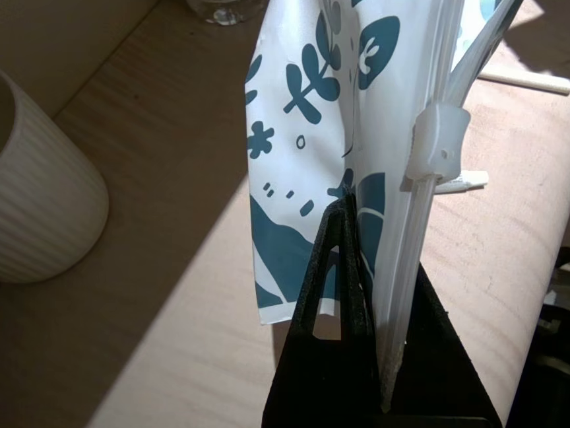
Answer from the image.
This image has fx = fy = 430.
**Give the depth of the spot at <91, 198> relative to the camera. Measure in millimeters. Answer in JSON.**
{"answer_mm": 259}

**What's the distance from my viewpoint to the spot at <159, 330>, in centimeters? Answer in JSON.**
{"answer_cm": 24.5}

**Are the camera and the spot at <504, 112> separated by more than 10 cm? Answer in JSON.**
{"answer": true}

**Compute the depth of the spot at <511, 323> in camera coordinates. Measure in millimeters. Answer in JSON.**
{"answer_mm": 242}

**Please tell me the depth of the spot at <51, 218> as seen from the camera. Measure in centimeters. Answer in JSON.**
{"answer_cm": 23.1}

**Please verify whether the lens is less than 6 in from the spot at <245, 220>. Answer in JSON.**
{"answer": false}

